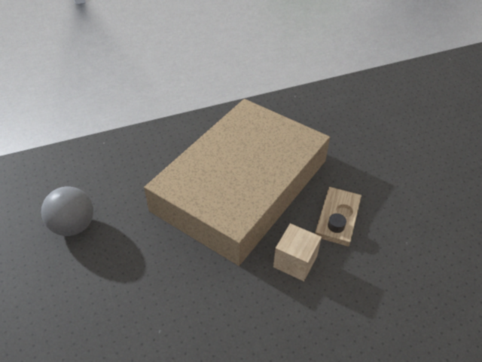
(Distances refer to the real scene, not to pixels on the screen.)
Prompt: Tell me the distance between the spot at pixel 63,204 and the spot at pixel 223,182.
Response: Around 21.1 cm.

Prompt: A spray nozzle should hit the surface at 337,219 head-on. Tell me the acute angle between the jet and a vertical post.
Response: Around 0°.

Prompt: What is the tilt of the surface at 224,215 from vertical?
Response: Around 90°.

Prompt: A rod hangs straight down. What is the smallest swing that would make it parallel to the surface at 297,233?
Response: Around 90°.

